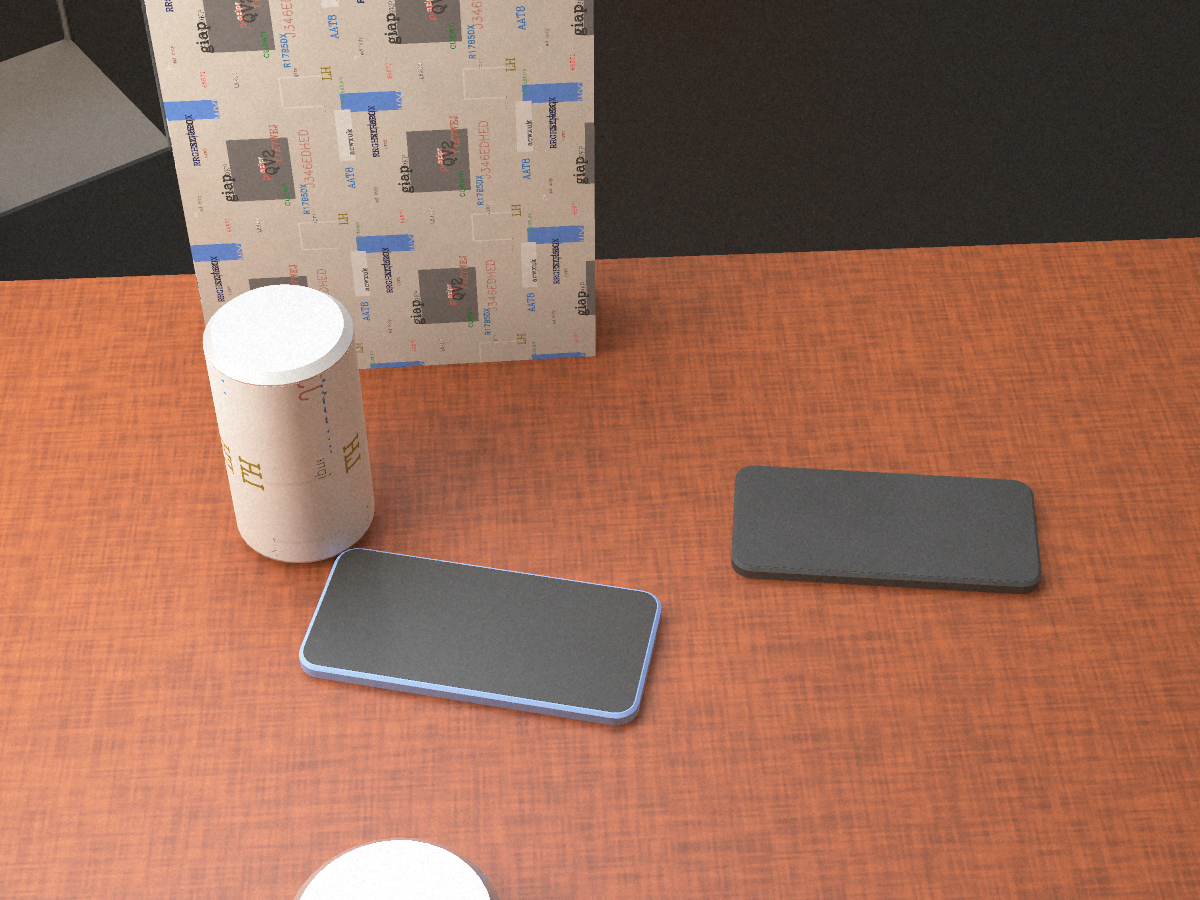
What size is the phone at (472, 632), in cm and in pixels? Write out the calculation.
True size: about 15.5 cm
Endpoints: (316, 607), (650, 661)
Size in the image = sqrt((650 - 316)^2 + (661 - 607)^2) = 338 px
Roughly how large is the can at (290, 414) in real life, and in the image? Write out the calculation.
True size: about 13.3 cm
Endpoints: (270, 286), (315, 561)
Size in the image = sqrt((315 - 270)^2 + (561 - 286)^2) = 279 px
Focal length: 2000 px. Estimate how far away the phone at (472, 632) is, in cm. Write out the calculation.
Depth = focal length * true size / size in the image = 2000 * 15.5 / 338 = 91.7 cm
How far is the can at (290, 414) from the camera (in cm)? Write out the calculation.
Depth = focal length * true size / size in the image = 2000 * 13.3 / 279 = 95.3 cm
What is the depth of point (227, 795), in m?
0.849
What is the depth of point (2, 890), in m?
0.816
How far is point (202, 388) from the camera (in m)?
1.028
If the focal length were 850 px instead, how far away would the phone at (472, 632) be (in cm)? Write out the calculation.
Depth = focal length * true size / size in the image = 850 * 15.5 / 338 = 39.0 cm
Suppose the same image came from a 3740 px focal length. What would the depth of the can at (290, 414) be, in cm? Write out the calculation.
Depth = focal length * true size / size in the image = 3740 * 13.3 / 279 = 178.3 cm
